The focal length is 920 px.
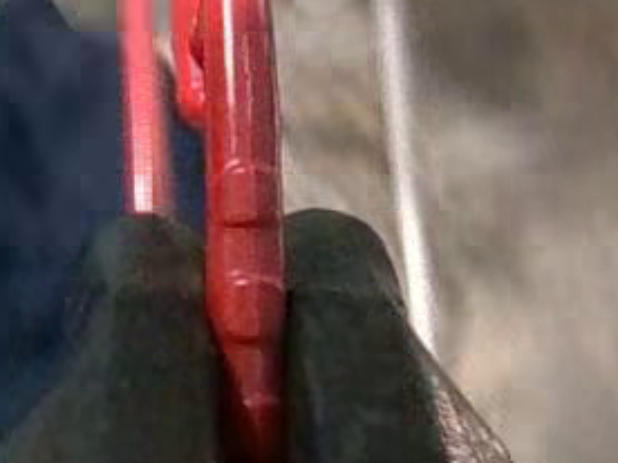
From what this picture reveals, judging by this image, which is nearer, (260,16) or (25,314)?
(260,16)

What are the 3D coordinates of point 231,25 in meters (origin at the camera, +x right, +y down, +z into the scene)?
(-0.007, -0.018, 0.080)

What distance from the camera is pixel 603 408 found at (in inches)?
38.38

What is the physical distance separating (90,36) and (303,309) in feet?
1.02

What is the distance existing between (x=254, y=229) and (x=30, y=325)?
0.22 meters

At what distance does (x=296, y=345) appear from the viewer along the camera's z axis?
0.07m

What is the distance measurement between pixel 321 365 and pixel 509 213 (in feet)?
3.55

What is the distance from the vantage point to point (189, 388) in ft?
0.21

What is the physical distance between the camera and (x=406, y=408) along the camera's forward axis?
65mm

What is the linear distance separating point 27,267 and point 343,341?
23.9 centimetres

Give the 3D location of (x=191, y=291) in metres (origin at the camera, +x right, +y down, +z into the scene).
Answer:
(-0.010, 0.005, 0.075)

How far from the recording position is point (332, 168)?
114.7cm

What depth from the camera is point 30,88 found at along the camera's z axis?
0.34m

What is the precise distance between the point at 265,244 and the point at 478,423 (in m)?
0.02

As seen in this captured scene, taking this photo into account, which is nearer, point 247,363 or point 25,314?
point 247,363

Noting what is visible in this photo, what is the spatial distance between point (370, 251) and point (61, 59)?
29.5 centimetres

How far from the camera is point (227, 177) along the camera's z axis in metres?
0.08

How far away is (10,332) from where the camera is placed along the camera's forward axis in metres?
0.27

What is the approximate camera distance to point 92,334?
6.9 centimetres

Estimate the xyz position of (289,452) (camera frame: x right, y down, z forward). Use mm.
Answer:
(-2, 16, 68)
